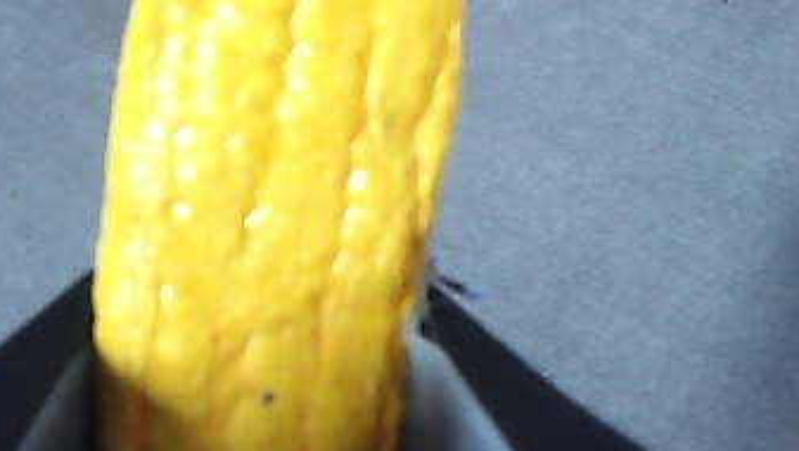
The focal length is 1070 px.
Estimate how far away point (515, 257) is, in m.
0.364
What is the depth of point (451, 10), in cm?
10.5
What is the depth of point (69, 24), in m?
0.454
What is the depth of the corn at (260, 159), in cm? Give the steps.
Actual span ≈ 3.3 cm
Opposite edges: (107, 141), (439, 181)
Apparent span = √((439 - 107)² + (181 - 141)²) = 334 px
Distance from the camera = focal length × actual span / apparent span = 1070 × 3.3 / 334 = 10.6 cm
